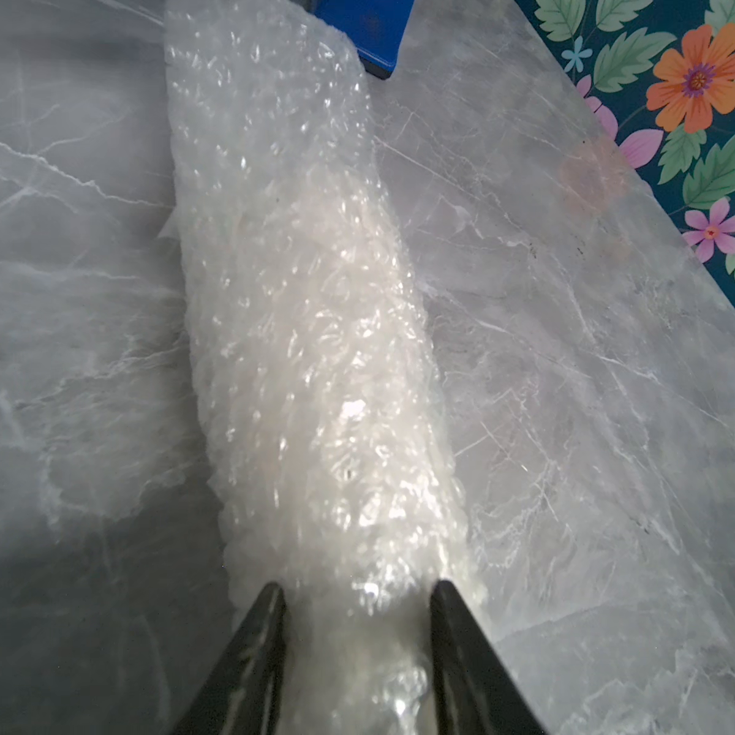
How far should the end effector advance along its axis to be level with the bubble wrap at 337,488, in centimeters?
0.7
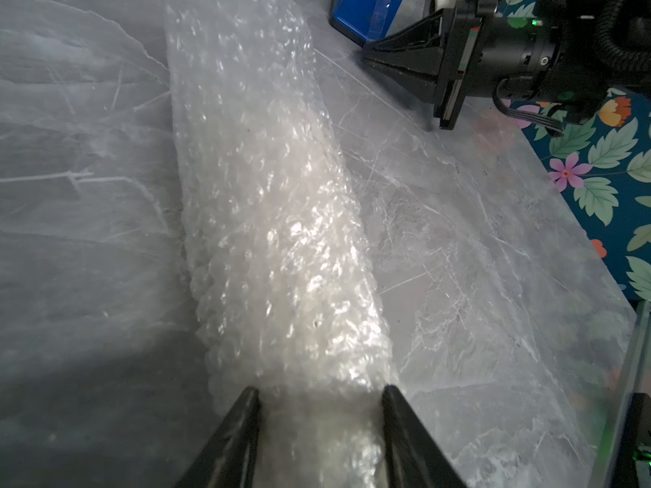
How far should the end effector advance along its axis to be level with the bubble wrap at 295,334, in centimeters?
0.8
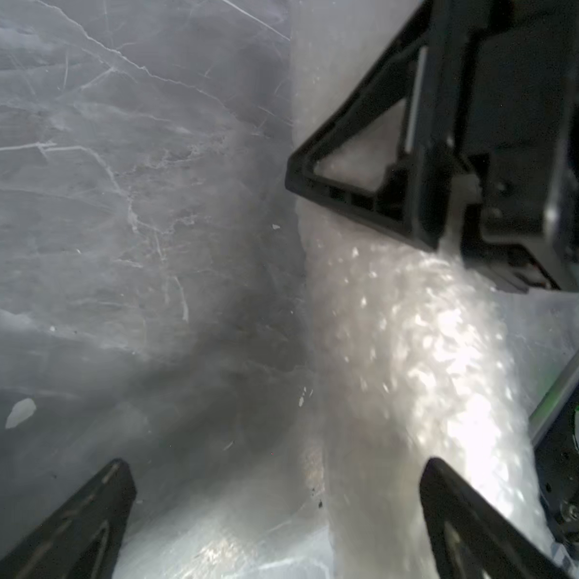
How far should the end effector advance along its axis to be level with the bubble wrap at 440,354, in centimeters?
2.8
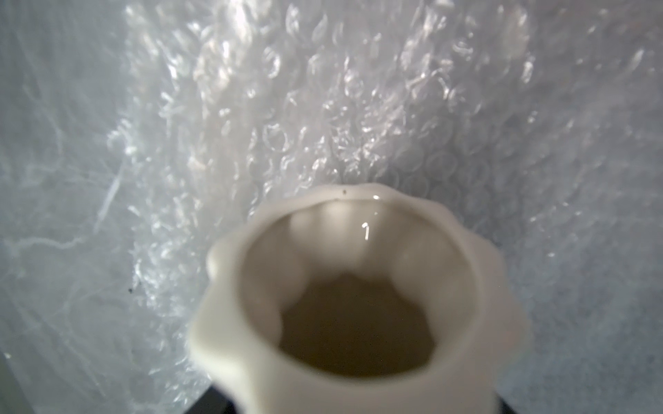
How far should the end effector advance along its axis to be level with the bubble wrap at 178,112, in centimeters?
1.7
